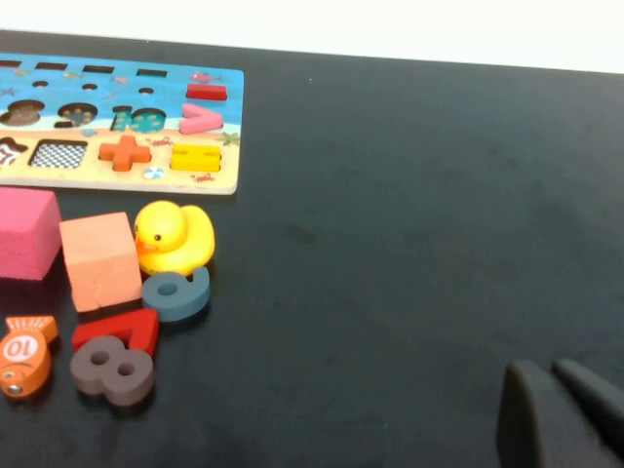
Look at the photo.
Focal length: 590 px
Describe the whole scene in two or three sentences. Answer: A dark tabletop has a group of colourful toys along its left side, including a puzzle board, two blocks, a rubber duck and some number-shaped pieces. The rest of the table is mostly bare, and dark gripper fingers show at the lower right corner.
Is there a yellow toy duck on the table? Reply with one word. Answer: Yes
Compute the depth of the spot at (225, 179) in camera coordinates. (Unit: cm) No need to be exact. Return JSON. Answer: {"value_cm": 35}
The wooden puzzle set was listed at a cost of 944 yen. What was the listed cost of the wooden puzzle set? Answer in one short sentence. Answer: The listed cost was 944 yen.
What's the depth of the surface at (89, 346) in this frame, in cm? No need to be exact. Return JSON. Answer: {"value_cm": 24}
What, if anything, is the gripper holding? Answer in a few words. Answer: Nothing; it's empty.
